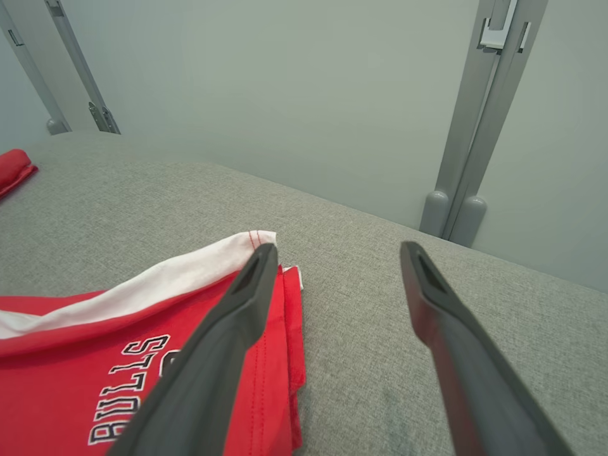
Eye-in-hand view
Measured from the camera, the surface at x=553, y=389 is 161 mm away.
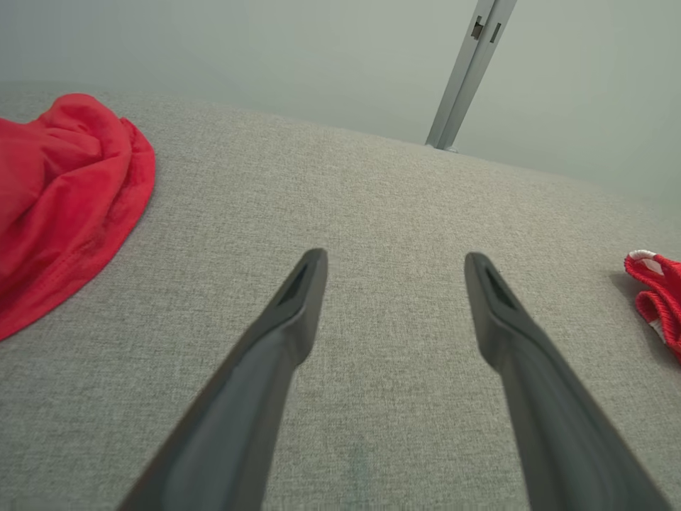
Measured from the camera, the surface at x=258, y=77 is 580 mm away.
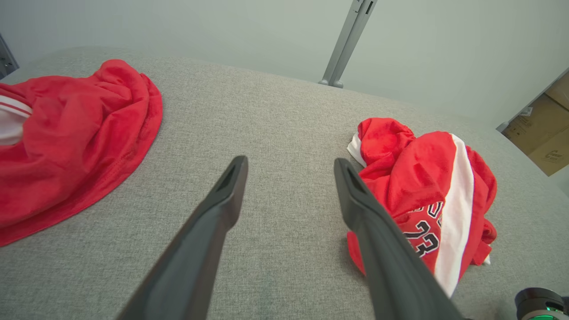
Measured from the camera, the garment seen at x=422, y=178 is 203 mm away.
